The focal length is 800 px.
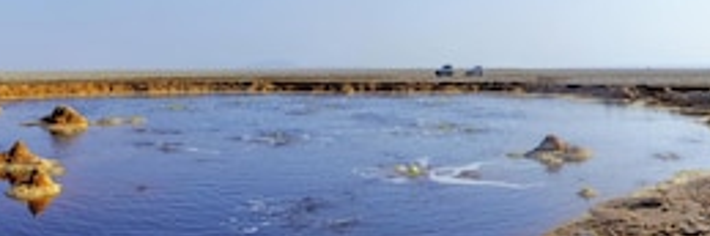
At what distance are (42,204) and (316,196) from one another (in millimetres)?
5573

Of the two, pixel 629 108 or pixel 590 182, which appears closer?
pixel 590 182

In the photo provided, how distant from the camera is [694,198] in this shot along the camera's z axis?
12.6 m

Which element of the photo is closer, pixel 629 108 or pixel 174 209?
pixel 174 209

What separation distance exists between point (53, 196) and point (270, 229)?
18.2 ft

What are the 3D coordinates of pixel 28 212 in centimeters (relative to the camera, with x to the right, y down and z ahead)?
(-619, 182, 1444)

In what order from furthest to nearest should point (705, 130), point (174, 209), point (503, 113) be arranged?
point (503, 113) → point (705, 130) → point (174, 209)

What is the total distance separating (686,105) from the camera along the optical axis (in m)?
43.9

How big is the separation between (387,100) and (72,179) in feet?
110

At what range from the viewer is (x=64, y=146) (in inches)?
968

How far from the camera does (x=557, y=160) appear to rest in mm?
22224

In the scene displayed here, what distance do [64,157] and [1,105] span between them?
2517cm

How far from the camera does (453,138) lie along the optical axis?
27.7 meters

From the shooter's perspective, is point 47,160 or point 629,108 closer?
point 47,160

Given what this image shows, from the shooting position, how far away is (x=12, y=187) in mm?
16772

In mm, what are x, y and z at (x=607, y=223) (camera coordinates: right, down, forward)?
(2968, 1274, 10604)

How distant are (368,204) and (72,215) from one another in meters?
5.64

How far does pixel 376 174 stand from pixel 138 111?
918 inches

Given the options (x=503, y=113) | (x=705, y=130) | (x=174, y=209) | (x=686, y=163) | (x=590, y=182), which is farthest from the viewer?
(x=503, y=113)

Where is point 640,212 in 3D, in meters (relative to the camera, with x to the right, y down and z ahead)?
(3.60, 1.22, 11.44)

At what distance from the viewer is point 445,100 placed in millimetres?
50552

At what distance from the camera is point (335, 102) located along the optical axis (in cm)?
4790

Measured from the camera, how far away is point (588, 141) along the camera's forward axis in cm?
2759
